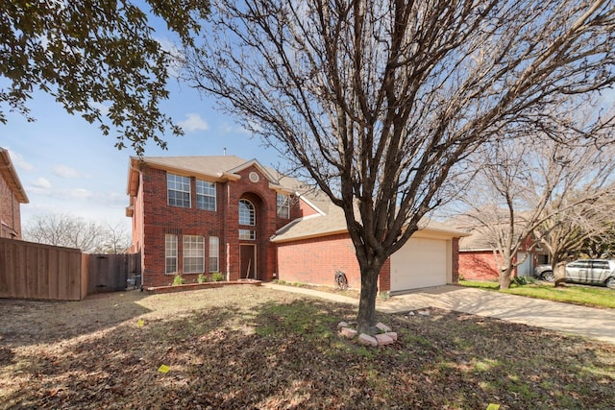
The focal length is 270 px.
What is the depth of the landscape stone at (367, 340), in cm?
470.1
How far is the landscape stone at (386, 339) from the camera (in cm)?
478.9
